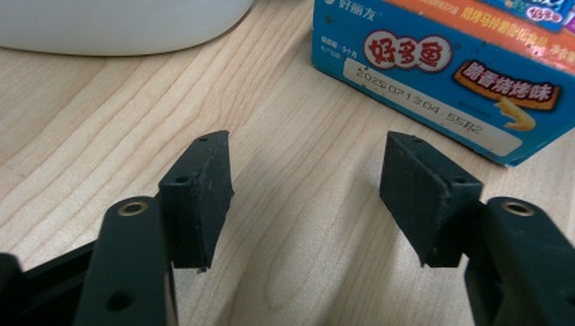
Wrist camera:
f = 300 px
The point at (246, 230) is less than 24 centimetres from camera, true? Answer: Yes
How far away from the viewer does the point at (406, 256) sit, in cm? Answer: Roughly 9.9 centimetres from the viewpoint.
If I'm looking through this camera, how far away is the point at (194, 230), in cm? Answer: Maybe 7.1 centimetres.
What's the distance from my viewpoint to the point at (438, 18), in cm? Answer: Its depth is about 8.7 centimetres.
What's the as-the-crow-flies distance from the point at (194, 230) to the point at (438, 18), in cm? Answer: Around 9.1 centimetres, point to point.
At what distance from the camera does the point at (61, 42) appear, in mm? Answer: I'd estimate 129 millimetres.
